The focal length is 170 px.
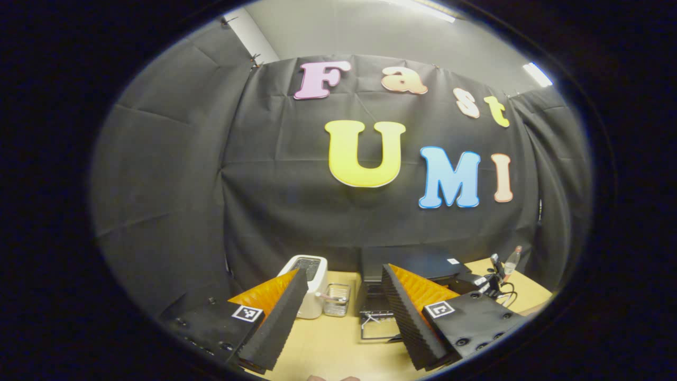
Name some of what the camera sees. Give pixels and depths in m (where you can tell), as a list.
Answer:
- oven (418, 262): 0.464 m
- small wire basket (337, 299)
- white toaster (313, 285): 0.395 m

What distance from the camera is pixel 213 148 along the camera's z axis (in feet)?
1.87

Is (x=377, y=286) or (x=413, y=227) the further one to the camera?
(x=413, y=227)

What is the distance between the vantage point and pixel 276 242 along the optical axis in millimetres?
730

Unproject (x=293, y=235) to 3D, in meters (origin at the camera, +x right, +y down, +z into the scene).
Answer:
(-0.206, 0.214, 0.720)

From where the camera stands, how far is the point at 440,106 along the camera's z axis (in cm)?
63.8

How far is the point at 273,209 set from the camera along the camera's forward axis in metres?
0.71

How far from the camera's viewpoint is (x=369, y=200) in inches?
27.11

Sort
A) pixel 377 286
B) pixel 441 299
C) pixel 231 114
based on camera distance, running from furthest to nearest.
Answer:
1. pixel 231 114
2. pixel 377 286
3. pixel 441 299

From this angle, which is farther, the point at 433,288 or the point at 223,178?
the point at 223,178

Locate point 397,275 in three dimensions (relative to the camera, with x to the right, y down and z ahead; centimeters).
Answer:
(4.9, 7.8, 11.9)

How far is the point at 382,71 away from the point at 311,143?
61.9 cm

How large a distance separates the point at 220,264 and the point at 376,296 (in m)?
0.69

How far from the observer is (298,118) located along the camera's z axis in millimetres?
701

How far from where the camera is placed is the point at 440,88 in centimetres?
62.3

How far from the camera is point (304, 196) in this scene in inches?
27.58

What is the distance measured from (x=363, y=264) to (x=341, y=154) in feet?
1.61

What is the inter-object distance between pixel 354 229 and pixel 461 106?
0.95 meters
